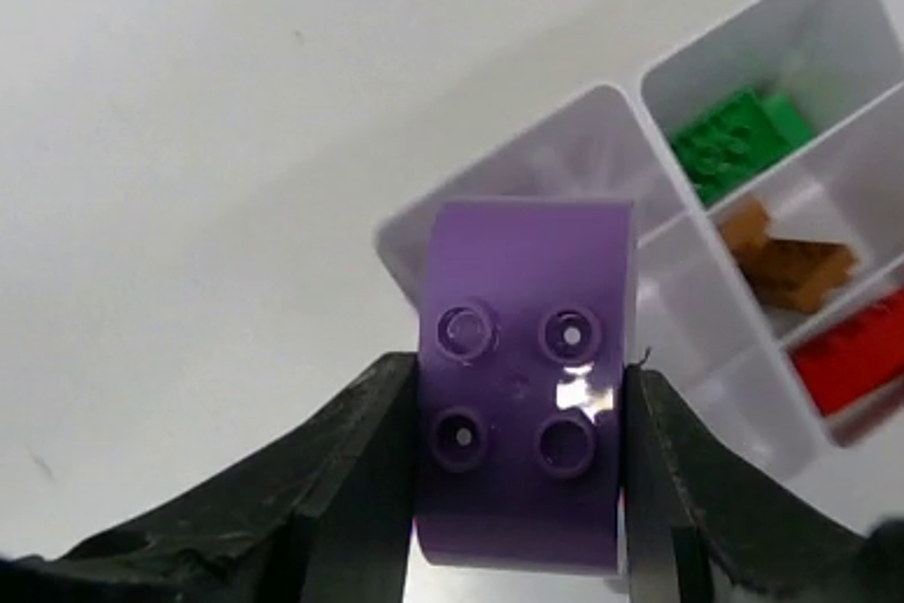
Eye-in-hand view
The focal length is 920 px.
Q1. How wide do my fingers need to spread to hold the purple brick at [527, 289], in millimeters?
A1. 30 millimeters.

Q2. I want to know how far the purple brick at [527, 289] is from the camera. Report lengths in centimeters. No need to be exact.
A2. 14 centimeters.

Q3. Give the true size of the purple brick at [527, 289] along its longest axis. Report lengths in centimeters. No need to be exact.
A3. 6 centimeters.

